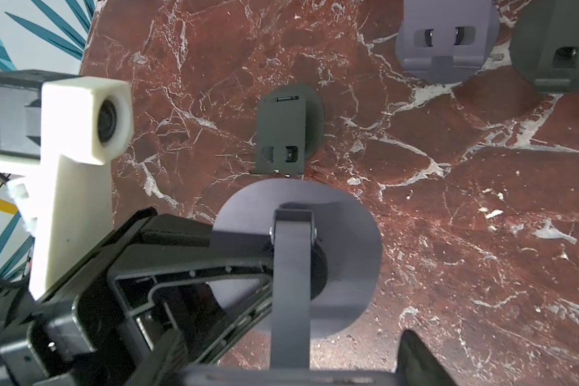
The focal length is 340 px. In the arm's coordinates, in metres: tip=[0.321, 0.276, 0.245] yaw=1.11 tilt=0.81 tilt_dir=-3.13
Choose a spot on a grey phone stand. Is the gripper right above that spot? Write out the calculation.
Grey phone stand: at (452, 20)
Spot straight below the gripper: (290, 348)
Gap right in the picture ≈ 0.056 m
Gap up in the picture ≈ 0.179 m
Picture right, in the arm's axes = (cos(yaw), sin(yaw)) = (cos(1.11), sin(1.11)) = (0.445, 0.896)
Picture up, in the arm's axes = (-sin(yaw), cos(yaw)) = (-0.896, 0.445)
Move = gap right × picture right + gap up × picture up = 0.056 × (0.445, 0.896) + 0.179 × (-0.896, 0.445) = (-0.135, 0.130) m
Goal = tip + move = (0.321, 0.276) + (-0.135, 0.130) = (0.186, 0.406) m
Length of the move = √((-0.135)² + 0.130²) = 0.187 m
Lined up (within 0.02 m)? 0.187 ≥ 0.02, so no
